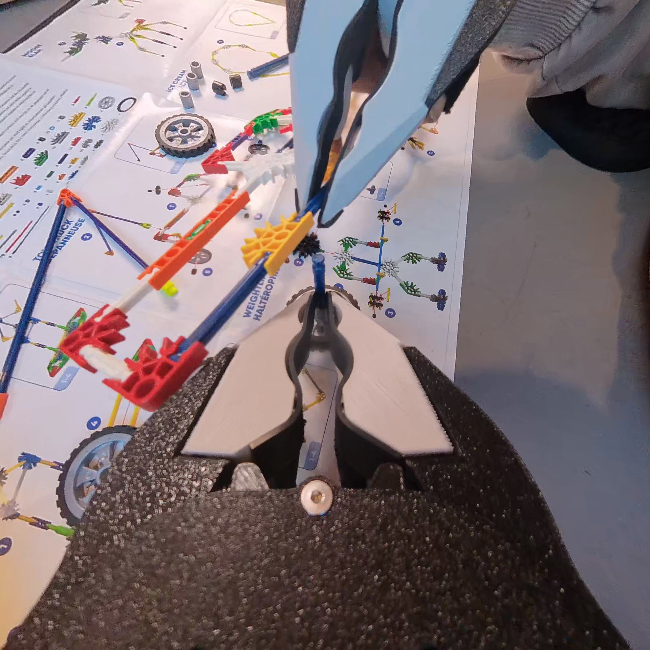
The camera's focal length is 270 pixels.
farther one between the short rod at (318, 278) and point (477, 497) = The short rod at (318, 278).
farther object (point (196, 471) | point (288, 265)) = Point (288, 265).
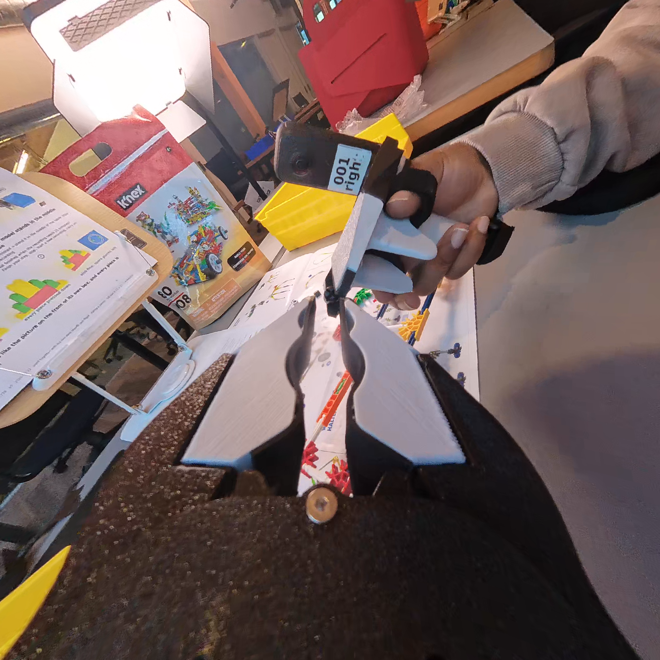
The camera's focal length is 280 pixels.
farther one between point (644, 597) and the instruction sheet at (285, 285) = The instruction sheet at (285, 285).
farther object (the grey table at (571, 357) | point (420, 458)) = The grey table at (571, 357).
